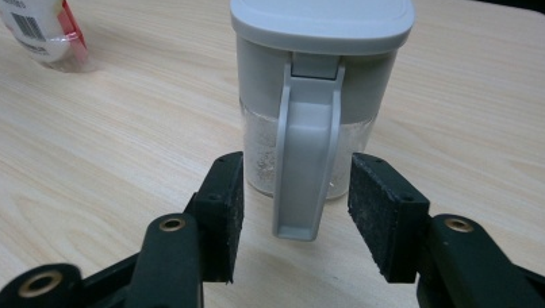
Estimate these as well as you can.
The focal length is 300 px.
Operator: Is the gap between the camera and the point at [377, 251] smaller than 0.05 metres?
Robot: No.
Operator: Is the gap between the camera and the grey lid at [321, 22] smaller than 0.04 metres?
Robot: No.
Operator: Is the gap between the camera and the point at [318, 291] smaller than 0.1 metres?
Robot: No.
